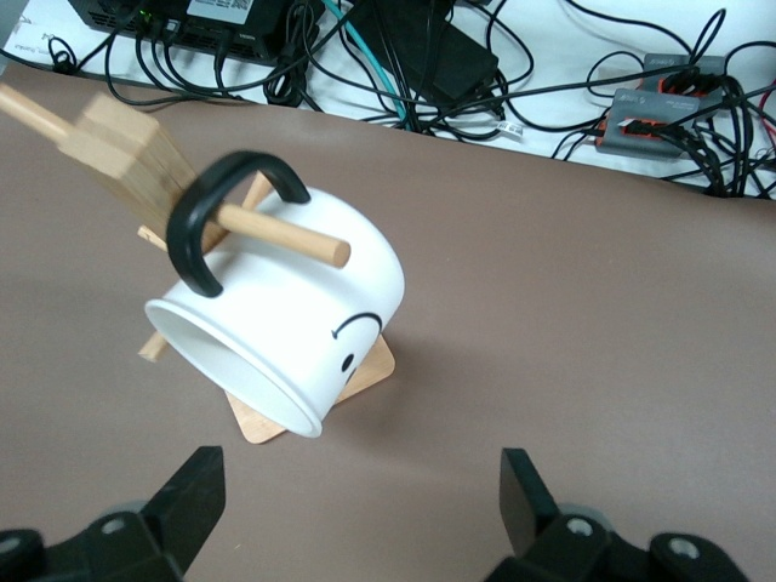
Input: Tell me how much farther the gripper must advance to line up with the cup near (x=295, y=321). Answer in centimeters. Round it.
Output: Approx. 3 centimeters.
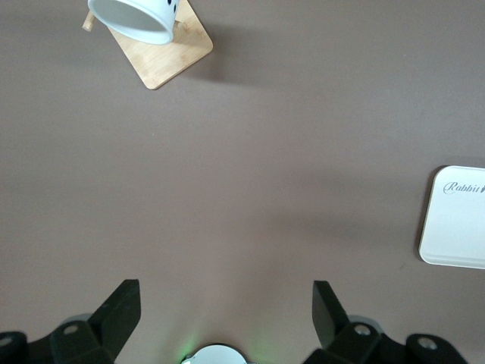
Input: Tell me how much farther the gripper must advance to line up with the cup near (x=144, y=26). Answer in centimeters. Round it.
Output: Approx. 24 centimeters.
